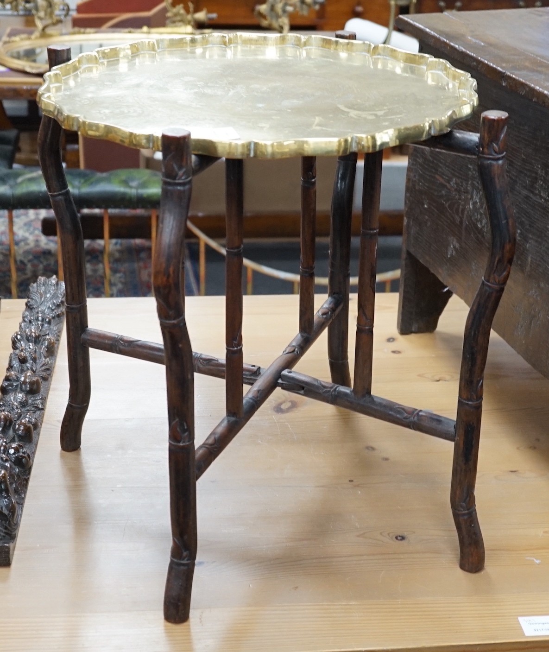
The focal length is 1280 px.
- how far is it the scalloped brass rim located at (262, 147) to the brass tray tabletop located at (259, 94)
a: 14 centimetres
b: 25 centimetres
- b: 25 centimetres
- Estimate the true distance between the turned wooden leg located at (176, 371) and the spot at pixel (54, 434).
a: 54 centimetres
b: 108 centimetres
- a: 54 centimetres
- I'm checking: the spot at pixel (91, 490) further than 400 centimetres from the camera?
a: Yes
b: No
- b: No
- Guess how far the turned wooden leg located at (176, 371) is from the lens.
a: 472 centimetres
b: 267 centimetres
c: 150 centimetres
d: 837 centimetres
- c: 150 centimetres
